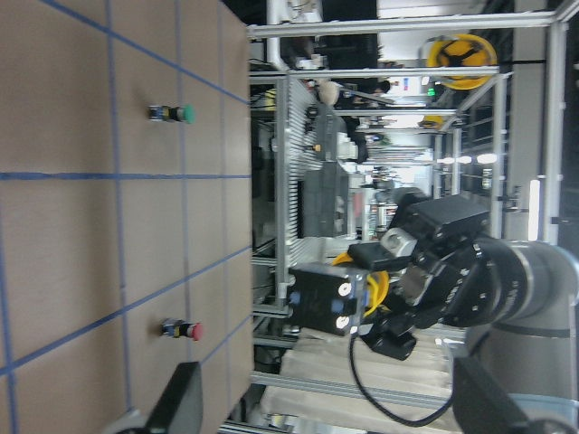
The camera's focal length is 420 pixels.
Between the spot at pixel x=333, y=294 and the spot at pixel x=240, y=363, the lens is nearest to the spot at pixel x=333, y=294.
Of the spot at pixel x=471, y=232 and the spot at pixel x=157, y=70, the shallower in depth is the spot at pixel x=471, y=232.
The depth of the spot at pixel x=529, y=344 is 0.397 m.
The camera is separated from the spot at pixel x=159, y=259 by 0.886 m.
